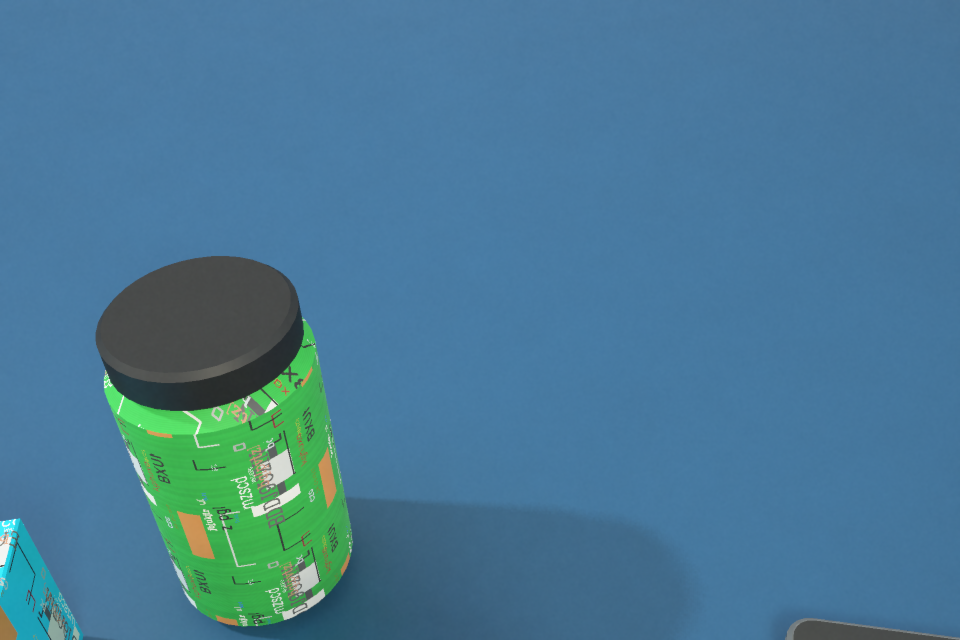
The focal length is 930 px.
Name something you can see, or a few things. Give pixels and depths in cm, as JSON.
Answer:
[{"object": "jar", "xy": [229, 435], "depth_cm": 27.1}]

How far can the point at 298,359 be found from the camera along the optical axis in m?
0.29

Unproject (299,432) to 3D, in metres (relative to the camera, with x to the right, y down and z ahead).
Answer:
(-0.056, 0.035, 0.289)

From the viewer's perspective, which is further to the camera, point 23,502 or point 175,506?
point 23,502

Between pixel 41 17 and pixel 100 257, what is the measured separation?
40.8cm

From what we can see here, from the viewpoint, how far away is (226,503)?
0.29m

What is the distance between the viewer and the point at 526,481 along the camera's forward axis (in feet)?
1.26

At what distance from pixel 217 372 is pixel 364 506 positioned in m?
0.14

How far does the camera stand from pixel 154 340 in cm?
26.9

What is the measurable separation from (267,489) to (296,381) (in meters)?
0.04

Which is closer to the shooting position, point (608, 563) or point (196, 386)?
point (196, 386)

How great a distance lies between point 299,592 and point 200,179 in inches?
13.32

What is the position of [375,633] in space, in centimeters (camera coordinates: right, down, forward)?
(-3.7, 11.2, 33.2)

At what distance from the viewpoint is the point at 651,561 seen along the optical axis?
352 millimetres

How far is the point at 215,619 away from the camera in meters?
0.33

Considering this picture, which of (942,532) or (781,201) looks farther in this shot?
(781,201)

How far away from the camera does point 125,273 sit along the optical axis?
509mm

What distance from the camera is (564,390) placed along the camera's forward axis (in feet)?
1.40
